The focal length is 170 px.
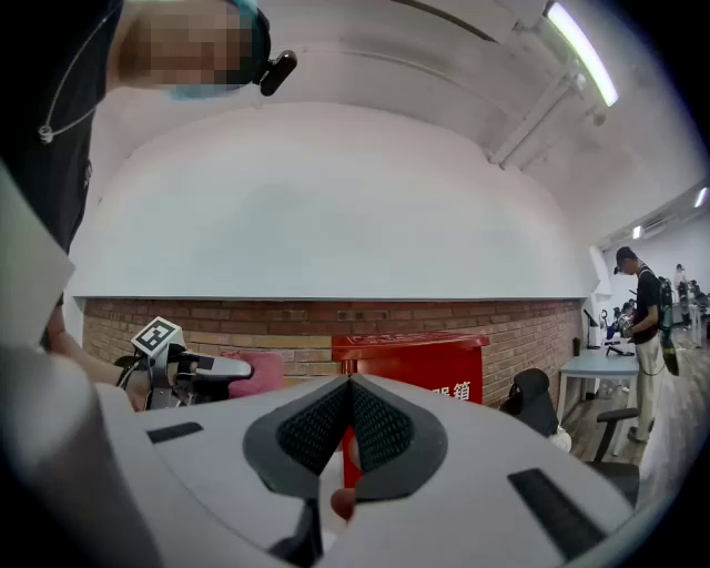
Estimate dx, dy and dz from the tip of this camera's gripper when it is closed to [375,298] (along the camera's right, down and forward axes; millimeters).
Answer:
(86, -10, 523)

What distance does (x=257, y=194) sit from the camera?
684mm

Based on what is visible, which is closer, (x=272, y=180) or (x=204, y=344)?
(x=204, y=344)

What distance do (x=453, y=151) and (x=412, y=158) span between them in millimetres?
478

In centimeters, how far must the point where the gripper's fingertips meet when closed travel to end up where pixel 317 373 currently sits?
64.6

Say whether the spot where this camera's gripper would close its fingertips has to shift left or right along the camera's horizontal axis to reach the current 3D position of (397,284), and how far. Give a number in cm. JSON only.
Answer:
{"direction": "right", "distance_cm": 17.5}

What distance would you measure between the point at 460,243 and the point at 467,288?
0.230m

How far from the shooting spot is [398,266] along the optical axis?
66.1cm

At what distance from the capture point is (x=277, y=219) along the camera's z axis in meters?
0.661

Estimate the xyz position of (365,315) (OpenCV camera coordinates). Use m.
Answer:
(0.049, 0.125, 0.743)

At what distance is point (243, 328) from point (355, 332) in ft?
1.658

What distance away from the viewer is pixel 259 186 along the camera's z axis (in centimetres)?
69.7

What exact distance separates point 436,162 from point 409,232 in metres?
0.668

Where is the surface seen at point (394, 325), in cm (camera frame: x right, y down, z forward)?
(18.2, 17.3, 74.5)

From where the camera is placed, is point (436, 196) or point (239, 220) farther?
point (436, 196)

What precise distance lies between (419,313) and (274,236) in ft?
2.418

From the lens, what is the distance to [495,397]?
69.4 cm

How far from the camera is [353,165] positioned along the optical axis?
2.584ft

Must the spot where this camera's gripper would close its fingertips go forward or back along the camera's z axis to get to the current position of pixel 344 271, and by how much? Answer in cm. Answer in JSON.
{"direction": "forward", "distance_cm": 52.6}

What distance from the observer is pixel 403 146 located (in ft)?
2.928

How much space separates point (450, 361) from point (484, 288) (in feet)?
1.918

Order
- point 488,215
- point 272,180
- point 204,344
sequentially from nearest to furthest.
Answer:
point 204,344 → point 272,180 → point 488,215

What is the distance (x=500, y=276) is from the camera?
28.21 inches

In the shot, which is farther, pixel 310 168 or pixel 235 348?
pixel 310 168

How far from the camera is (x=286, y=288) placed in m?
0.594

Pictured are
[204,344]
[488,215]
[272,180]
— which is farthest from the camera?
[488,215]

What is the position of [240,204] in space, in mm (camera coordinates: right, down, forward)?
(-545, -396, 664)
